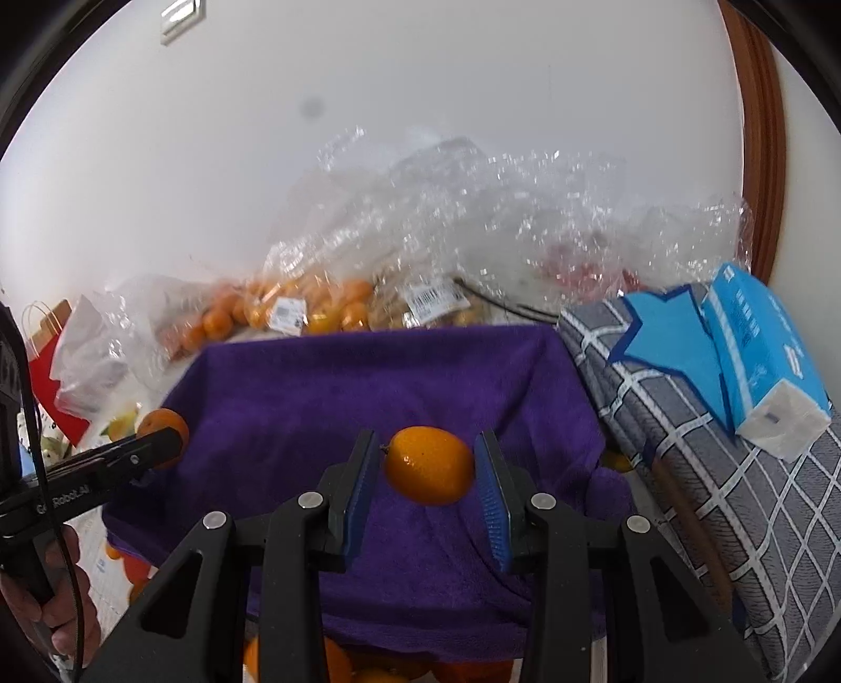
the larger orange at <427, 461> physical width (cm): 3
